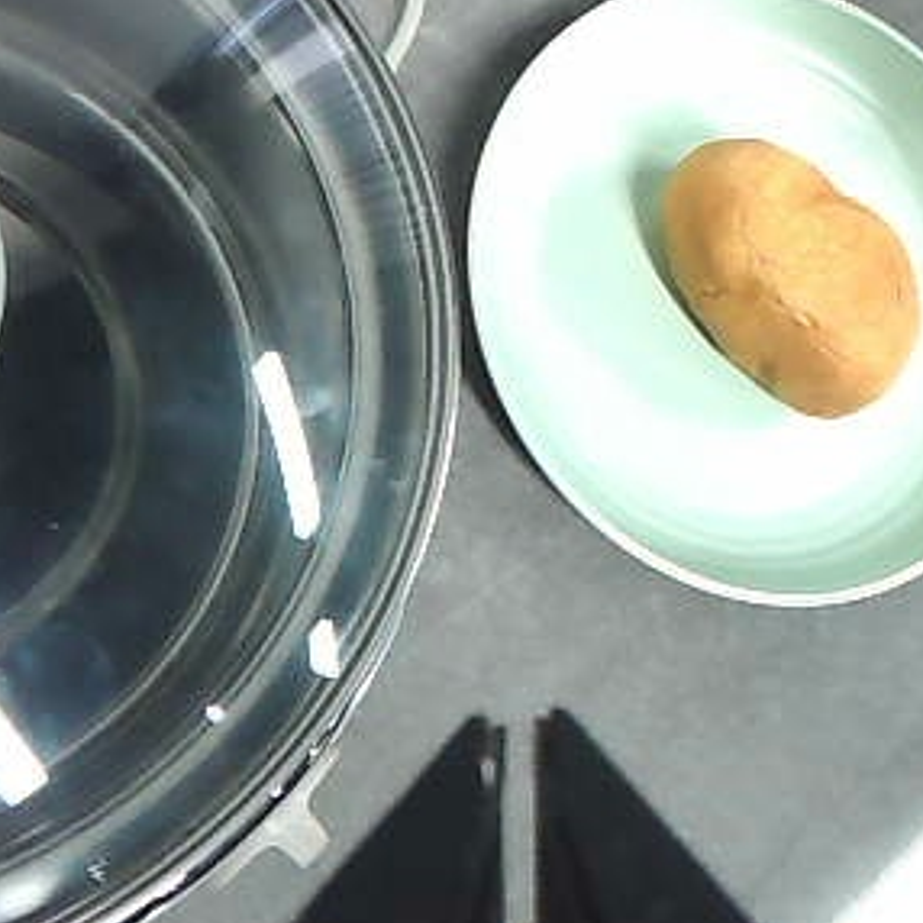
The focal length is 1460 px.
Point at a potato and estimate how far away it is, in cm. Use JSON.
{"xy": [795, 272], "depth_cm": 44.4}
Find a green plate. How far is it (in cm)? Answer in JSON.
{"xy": [760, 501], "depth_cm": 47.1}
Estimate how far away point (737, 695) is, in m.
0.457
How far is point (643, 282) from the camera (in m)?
0.474
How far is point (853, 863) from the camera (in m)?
0.457
